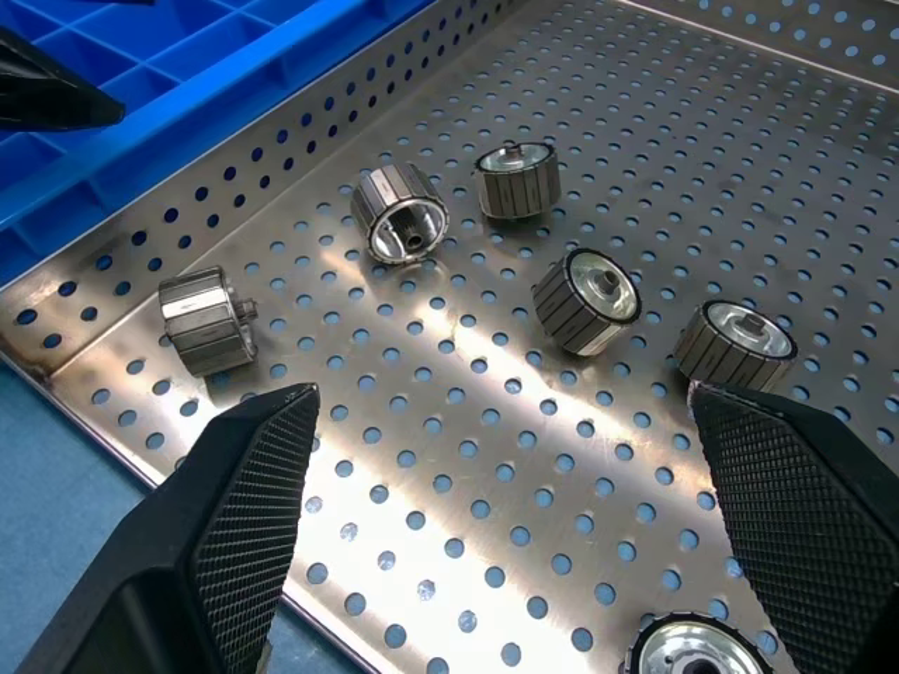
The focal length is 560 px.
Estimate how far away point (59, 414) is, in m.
0.20
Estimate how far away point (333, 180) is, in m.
0.28
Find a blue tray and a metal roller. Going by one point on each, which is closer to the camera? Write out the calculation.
Blue tray: pixel (148, 63), depth: about 24.8 cm
Metal roller: pixel (587, 298), depth: about 20.2 cm
Depths: 20.2 < 24.8
Closer to the camera: metal roller
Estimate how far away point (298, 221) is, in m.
0.26
